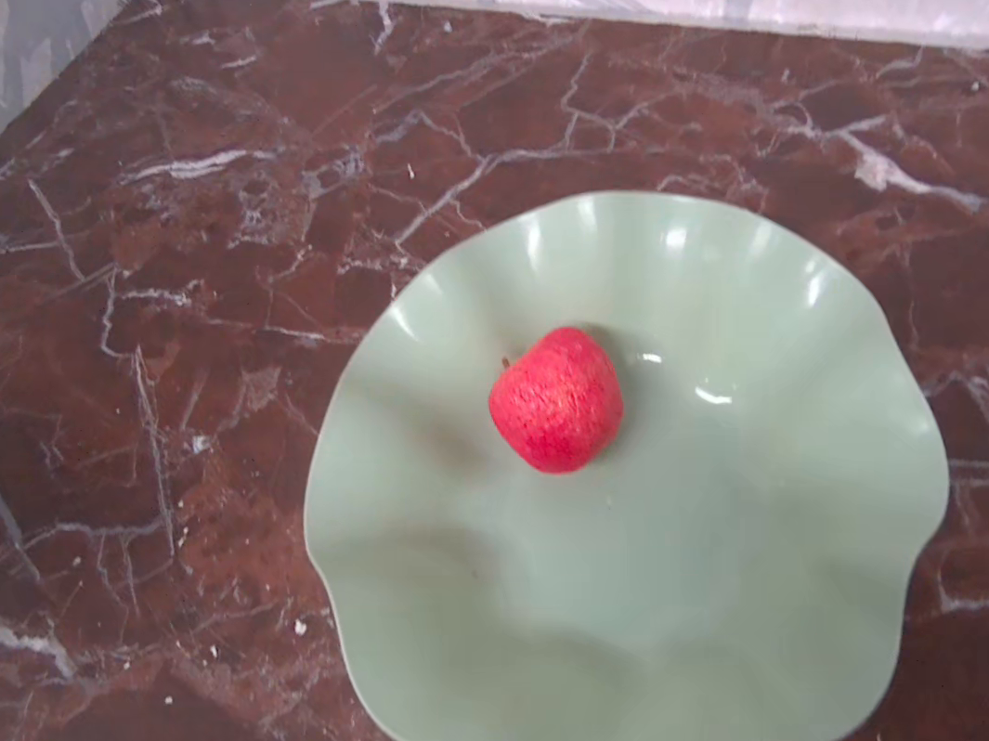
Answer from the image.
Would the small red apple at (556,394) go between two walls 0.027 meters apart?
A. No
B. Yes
A

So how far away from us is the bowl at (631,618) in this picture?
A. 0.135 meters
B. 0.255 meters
B

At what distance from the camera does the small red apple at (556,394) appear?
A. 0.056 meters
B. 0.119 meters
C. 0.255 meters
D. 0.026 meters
C

